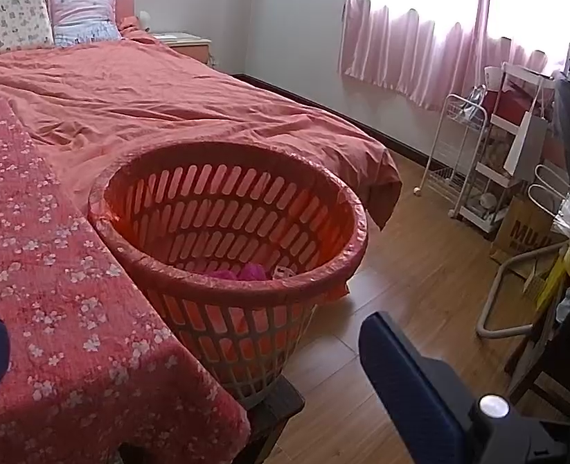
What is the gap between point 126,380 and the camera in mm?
224

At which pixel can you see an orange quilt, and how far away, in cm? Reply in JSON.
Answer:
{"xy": [175, 102], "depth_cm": 140.5}

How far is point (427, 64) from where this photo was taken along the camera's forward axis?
7.457 feet

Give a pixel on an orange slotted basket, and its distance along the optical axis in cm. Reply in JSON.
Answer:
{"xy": [230, 227], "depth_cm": 58.7}

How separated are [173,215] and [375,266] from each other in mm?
1206

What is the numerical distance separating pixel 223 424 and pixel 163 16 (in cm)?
303.2

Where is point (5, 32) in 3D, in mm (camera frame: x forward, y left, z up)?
(1711, 1427, 1062)

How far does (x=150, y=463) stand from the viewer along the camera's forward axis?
330 millimetres

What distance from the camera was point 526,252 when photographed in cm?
172.0

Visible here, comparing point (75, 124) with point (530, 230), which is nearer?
point (75, 124)

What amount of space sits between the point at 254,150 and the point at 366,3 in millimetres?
2403

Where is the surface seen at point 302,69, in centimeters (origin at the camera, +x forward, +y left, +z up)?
(301.8, -16.3, 118.9)

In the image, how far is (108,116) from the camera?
3.970 ft

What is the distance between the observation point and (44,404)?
19.1 cm

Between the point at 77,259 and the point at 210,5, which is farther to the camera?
the point at 210,5

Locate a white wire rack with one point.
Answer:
(473, 151)

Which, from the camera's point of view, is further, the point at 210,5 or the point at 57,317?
the point at 210,5

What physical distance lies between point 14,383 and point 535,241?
1.97 metres

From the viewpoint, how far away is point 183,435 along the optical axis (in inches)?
11.53

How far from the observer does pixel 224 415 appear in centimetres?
28.5
